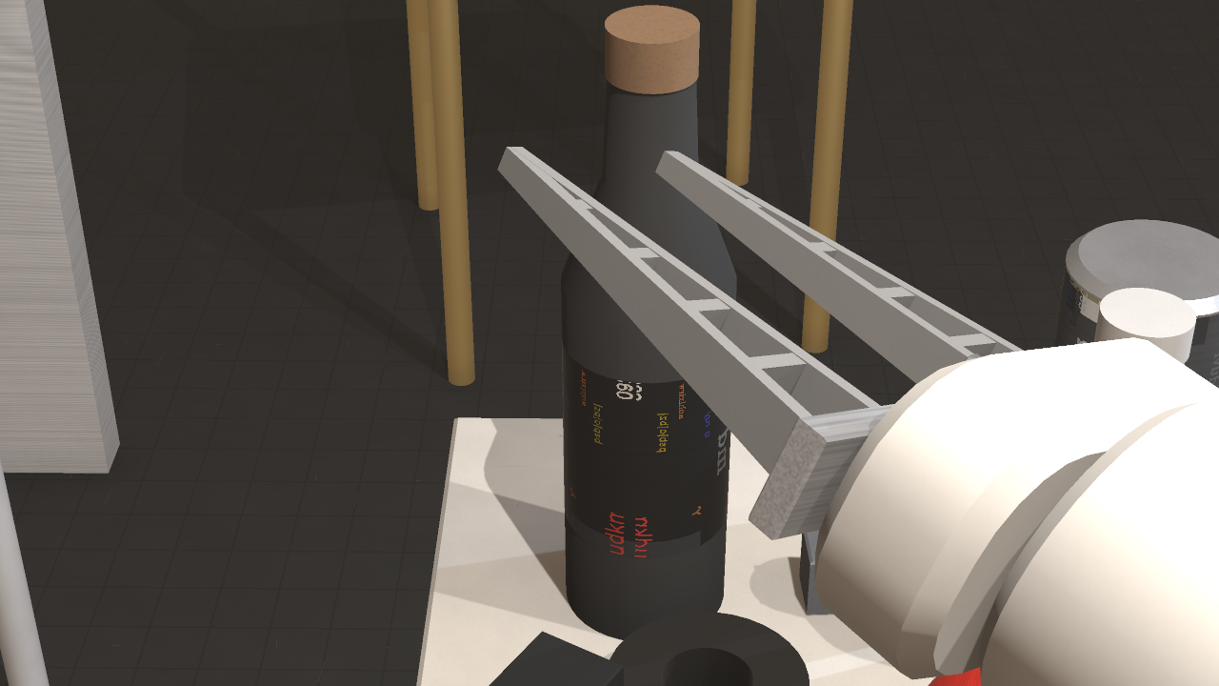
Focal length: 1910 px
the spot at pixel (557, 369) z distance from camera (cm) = 202
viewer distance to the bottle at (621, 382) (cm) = 64
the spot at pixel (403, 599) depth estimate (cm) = 171
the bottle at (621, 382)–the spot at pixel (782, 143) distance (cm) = 184
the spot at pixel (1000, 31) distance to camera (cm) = 275
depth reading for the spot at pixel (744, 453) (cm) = 80
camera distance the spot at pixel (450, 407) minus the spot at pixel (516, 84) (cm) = -64
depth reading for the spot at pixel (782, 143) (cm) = 245
